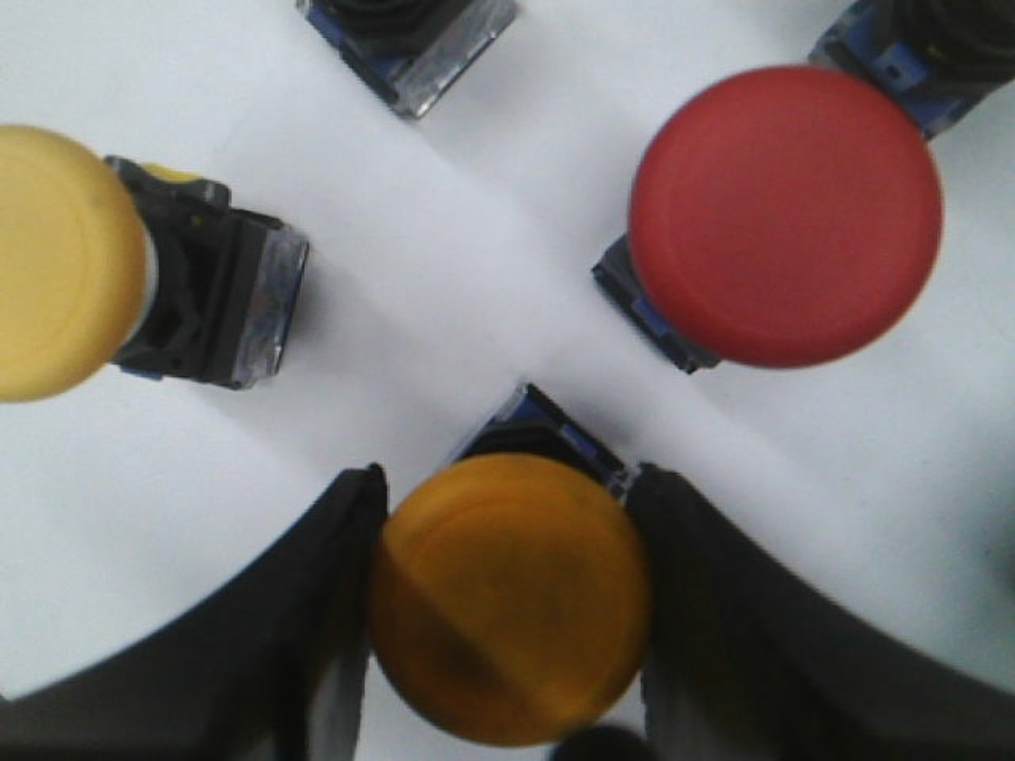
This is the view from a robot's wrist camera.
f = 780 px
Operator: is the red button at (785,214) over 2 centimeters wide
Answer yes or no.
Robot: Yes.
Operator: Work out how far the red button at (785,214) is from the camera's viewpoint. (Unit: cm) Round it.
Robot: 10
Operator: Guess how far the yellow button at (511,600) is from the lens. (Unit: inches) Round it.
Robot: 4
